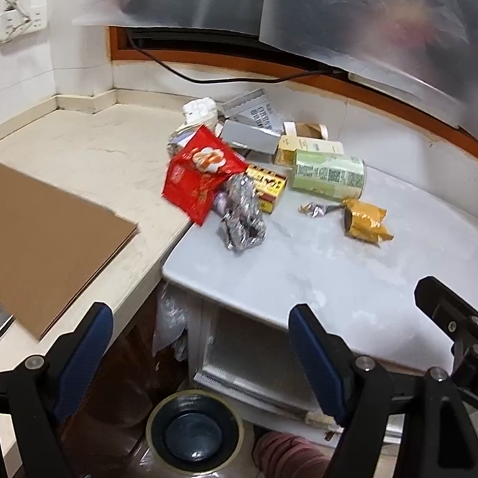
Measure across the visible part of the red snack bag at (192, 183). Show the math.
True span ~ 10.3 cm
Endpoints: (175, 205), (226, 144)
Span in the image = sqrt((226 - 175)**2 + (205 - 144)**2) = 80 px
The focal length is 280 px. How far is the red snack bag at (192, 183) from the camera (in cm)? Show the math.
Distance = focal length * true span / span in the image = 280 * 10.3 / 80 = 36.0 cm
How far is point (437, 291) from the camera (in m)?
0.104
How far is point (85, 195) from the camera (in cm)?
38.1
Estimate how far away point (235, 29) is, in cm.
42.4
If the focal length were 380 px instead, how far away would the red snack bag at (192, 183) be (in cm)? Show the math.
Distance = focal length * true span / span in the image = 380 * 10.3 / 80 = 48.9 cm
